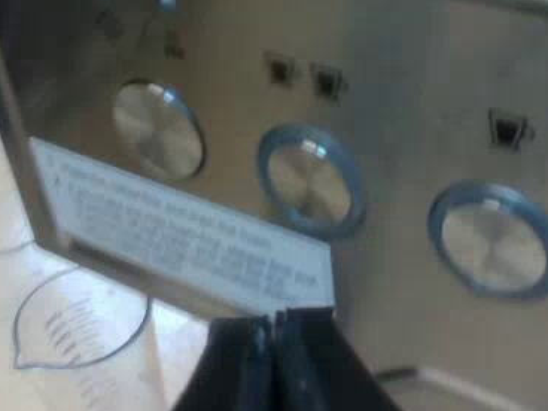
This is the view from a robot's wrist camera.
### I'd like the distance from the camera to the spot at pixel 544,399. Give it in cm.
14.2

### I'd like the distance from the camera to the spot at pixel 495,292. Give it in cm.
13.5

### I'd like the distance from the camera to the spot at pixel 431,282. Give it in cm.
14.1

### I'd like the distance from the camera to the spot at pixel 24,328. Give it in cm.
34.4

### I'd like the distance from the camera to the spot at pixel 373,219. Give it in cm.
14.0

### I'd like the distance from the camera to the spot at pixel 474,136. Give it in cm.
12.0

